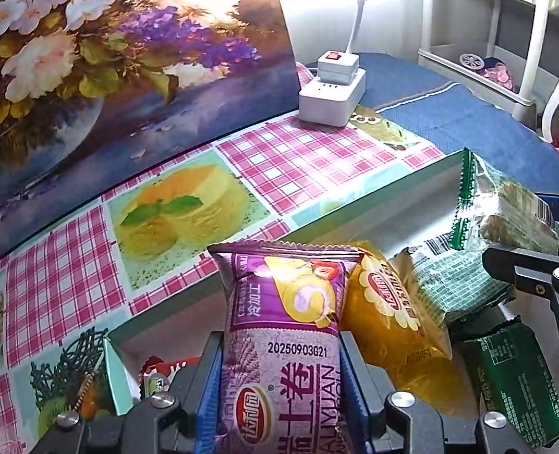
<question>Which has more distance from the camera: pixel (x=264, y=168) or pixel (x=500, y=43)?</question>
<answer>Pixel (x=500, y=43)</answer>
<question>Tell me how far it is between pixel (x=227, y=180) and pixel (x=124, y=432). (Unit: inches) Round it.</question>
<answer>9 inches</answer>
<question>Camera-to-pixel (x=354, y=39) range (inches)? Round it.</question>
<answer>13 inches</answer>
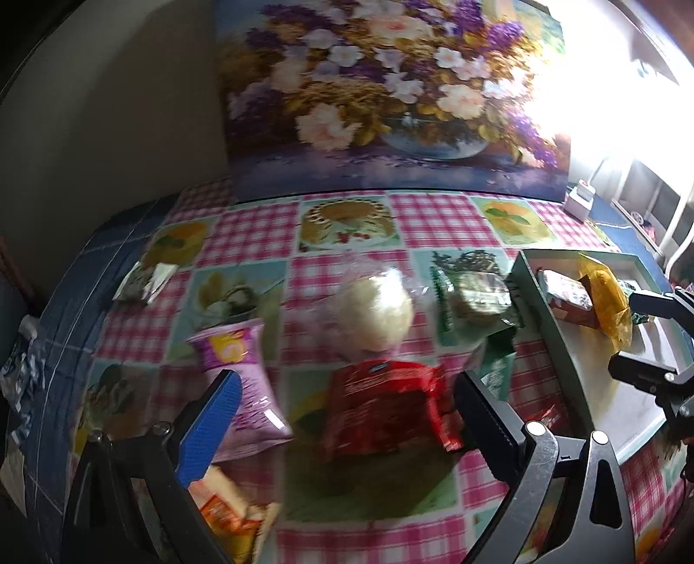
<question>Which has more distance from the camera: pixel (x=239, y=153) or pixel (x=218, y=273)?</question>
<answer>Pixel (x=239, y=153)</answer>
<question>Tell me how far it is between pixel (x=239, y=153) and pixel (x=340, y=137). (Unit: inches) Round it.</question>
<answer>6 inches</answer>
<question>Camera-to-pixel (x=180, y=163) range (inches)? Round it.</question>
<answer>16 inches</answer>
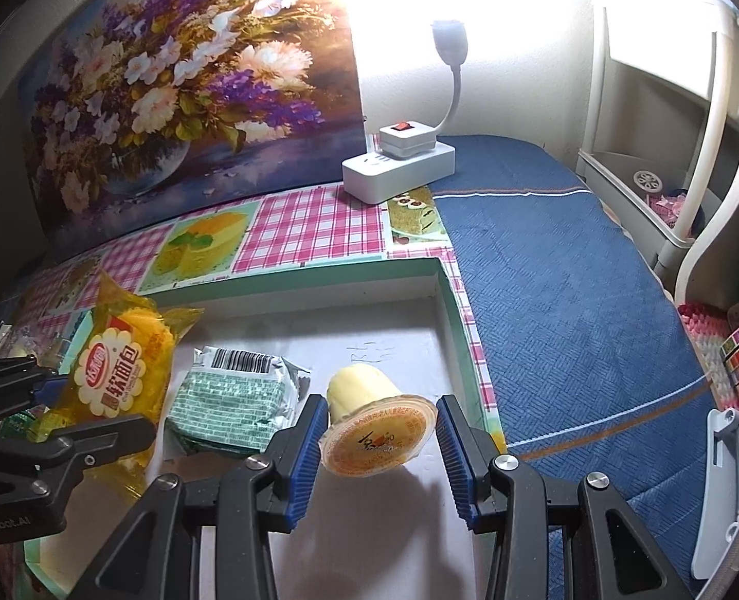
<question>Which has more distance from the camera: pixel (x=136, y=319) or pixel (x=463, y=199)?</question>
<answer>Pixel (x=463, y=199)</answer>
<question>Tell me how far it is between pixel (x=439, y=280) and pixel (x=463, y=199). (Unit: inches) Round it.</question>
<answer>5 inches</answer>
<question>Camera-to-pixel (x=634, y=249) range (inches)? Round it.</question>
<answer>8 inches</answer>
